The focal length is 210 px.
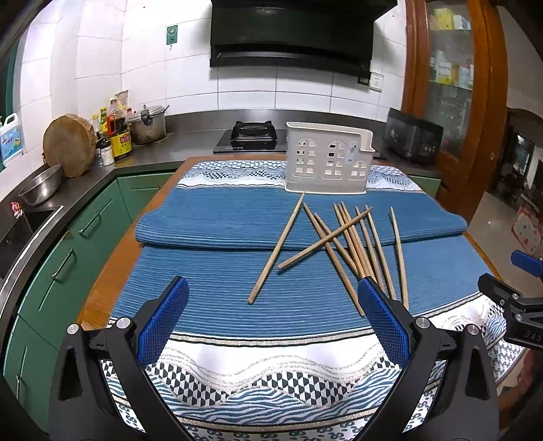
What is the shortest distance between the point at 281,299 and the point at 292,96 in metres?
1.135

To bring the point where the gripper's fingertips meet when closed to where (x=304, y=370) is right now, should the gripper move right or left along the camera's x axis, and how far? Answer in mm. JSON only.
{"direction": "right", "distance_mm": 31}

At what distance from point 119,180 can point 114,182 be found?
0.100 ft

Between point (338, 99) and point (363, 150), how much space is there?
0.897m

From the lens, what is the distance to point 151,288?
9.39 inches

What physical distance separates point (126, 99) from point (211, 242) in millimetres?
1277

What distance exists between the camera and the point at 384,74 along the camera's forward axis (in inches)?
37.13

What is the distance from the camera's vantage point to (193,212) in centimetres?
37.6

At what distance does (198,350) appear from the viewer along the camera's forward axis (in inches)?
7.08

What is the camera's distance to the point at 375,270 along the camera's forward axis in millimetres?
265

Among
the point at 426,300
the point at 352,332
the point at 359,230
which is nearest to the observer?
the point at 352,332

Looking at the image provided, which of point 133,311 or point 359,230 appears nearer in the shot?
point 133,311

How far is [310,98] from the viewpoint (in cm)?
105.7

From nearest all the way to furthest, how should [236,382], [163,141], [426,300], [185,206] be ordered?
[236,382] < [426,300] < [185,206] < [163,141]

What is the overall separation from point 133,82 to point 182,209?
116.7cm

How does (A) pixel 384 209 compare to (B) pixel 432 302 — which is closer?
(B) pixel 432 302

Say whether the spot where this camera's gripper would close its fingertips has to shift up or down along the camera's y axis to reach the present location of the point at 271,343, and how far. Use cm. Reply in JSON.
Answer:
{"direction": "down", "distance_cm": 9.7}

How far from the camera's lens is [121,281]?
0.244 m

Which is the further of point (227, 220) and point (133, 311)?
point (227, 220)

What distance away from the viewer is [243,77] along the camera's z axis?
959mm

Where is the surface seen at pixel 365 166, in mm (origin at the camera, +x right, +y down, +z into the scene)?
(200, -117, 417)

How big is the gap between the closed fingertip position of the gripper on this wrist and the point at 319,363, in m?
0.131

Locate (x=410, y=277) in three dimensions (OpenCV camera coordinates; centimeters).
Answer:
(21.1, 9.0, 26.5)

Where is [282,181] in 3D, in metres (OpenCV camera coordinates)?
(0.022, -0.090, 0.491)

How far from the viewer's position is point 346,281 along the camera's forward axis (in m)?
0.258

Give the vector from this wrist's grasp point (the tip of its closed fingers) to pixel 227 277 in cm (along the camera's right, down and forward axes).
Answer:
(-6.1, 4.3, 13.7)

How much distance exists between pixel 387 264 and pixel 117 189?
95.4 centimetres
